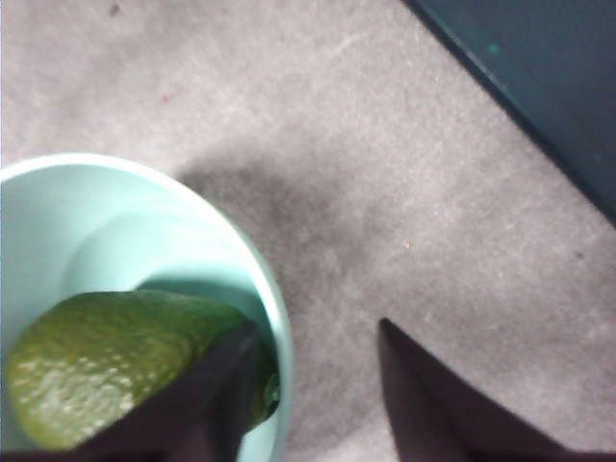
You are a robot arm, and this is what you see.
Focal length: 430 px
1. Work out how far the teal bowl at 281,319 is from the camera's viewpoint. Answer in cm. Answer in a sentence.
The z-distance from the camera to the teal bowl at 281,319 is 11 centimeters.
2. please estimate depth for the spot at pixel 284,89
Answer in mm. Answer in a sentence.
The spot at pixel 284,89 lies at roughly 164 millimeters from the camera.
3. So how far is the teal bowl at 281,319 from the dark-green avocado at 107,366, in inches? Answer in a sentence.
The vector from the teal bowl at 281,319 to the dark-green avocado at 107,366 has a length of 2 inches.
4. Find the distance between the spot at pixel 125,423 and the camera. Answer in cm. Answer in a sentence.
In camera coordinates, the spot at pixel 125,423 has a depth of 7 centimeters.
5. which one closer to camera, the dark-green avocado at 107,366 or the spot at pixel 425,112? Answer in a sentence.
Measured from the camera, the closer of the dark-green avocado at 107,366 and the spot at pixel 425,112 is the dark-green avocado at 107,366.
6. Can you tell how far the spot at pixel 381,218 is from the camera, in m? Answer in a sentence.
The camera sees the spot at pixel 381,218 at a depth of 0.16 meters.
